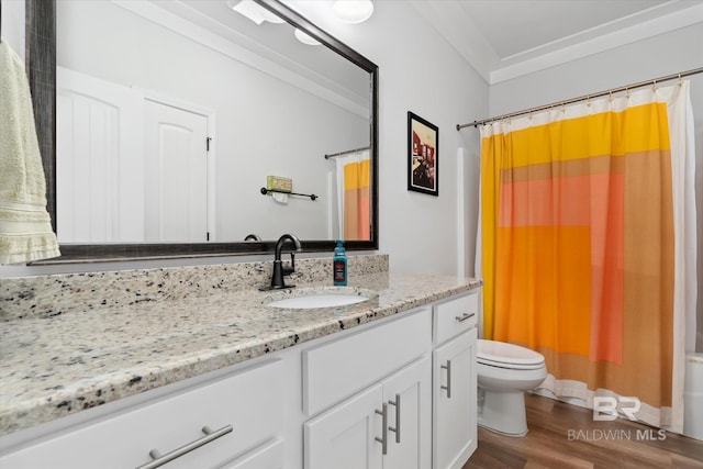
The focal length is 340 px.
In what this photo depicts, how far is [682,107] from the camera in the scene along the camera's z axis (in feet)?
6.08

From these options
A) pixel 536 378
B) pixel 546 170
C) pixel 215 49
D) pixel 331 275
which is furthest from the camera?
pixel 546 170

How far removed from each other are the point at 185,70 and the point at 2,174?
0.68 meters

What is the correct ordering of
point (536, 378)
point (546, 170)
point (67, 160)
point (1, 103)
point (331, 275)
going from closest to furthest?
point (1, 103) → point (67, 160) → point (331, 275) → point (536, 378) → point (546, 170)

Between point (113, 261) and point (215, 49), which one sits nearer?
point (113, 261)

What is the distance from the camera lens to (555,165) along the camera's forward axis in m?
2.24

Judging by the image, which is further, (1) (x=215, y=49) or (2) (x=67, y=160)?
(1) (x=215, y=49)

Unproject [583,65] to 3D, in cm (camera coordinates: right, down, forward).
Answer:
(181, -132, 261)

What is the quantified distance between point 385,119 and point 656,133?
1.55m

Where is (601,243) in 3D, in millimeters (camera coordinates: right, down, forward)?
(1527, 54, 2049)

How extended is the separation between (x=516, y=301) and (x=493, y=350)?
0.52 metres

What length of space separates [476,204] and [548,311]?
3.20ft

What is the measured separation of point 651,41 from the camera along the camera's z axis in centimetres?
235

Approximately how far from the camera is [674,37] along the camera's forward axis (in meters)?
2.27

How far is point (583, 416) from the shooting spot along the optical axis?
203cm

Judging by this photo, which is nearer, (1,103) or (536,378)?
(1,103)

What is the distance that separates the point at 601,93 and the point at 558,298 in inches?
50.4

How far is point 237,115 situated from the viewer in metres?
1.22

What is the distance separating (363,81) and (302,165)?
2.07 ft

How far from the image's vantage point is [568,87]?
8.77 feet

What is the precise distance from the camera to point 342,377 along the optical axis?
2.65ft

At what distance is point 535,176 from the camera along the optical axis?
233 centimetres

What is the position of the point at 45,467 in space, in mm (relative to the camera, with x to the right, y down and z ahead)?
(-364, 277, 399)
